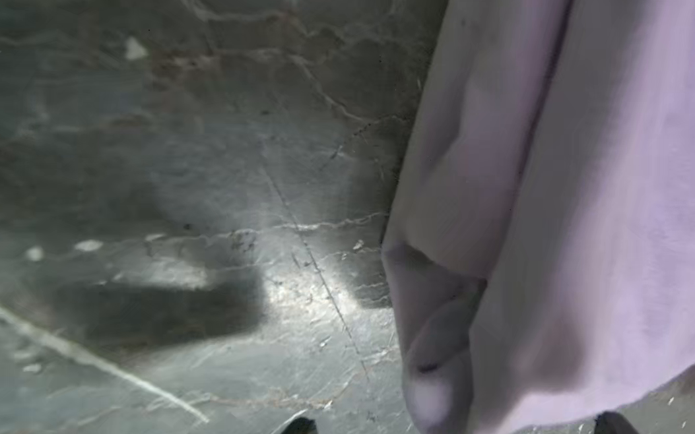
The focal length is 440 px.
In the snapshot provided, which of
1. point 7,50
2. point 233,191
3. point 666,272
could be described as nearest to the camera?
point 7,50

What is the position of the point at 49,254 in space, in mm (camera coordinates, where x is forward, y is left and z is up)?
(95, 51, -6)

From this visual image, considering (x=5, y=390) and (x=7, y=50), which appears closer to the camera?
(x=7, y=50)

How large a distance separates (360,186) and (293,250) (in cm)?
2.1

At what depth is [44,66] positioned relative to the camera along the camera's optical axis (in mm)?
83

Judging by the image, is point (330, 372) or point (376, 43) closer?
point (376, 43)

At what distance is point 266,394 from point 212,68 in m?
0.078

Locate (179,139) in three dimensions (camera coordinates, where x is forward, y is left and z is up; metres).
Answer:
(0.093, 0.030, 0.014)

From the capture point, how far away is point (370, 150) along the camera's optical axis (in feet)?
0.351

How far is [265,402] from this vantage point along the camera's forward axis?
0.127 meters

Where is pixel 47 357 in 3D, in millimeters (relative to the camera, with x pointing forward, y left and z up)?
(103, 55, -25)

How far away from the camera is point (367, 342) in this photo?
0.432ft

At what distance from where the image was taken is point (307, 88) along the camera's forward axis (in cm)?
9.6

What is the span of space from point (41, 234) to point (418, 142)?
0.238 feet

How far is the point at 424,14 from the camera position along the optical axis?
0.098 meters

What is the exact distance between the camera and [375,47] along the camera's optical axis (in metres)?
0.097

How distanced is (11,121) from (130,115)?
0.015 metres

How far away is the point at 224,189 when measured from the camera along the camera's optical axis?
10.0cm

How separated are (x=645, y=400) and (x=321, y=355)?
0.224 meters

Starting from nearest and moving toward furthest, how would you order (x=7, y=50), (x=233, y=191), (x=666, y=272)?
(x=7, y=50) < (x=233, y=191) < (x=666, y=272)

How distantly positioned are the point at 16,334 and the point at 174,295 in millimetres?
25

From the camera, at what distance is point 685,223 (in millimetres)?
114

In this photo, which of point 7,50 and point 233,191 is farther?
point 233,191
